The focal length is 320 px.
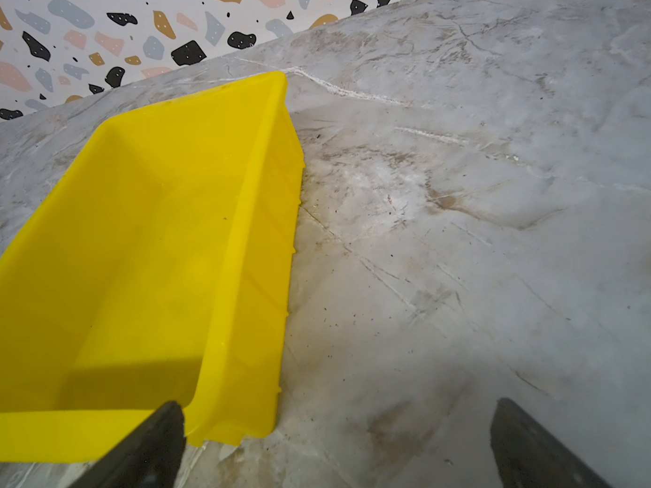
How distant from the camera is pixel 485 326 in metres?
0.173

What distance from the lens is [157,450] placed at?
3.31 inches

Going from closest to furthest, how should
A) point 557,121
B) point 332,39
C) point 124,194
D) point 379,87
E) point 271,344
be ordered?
point 271,344
point 557,121
point 124,194
point 379,87
point 332,39

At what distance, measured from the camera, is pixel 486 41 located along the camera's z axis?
1.070 feet

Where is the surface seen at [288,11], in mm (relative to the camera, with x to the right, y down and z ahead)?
(-57, -346, 498)

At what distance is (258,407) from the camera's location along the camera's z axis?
0.160 metres

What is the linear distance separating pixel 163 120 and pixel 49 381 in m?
0.202

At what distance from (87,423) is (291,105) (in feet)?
1.057

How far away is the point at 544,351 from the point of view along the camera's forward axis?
158 mm

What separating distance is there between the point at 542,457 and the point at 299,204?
22.3 centimetres

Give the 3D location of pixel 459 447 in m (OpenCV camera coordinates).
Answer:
(0.063, 0.089, 0.147)

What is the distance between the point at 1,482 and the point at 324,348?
0.702ft

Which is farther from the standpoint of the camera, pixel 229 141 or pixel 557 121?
pixel 229 141

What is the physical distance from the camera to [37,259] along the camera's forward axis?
0.218 m

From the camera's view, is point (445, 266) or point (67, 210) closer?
point (445, 266)

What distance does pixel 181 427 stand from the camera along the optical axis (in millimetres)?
96

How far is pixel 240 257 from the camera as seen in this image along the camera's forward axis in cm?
15.1

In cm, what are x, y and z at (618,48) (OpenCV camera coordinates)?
(26.0, -16.2, 26.5)

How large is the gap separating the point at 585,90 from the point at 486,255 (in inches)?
6.93

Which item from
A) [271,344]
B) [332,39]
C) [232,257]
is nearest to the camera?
[232,257]

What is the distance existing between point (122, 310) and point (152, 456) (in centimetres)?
20.5

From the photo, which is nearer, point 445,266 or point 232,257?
point 232,257

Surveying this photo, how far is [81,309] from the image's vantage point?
24.2 centimetres
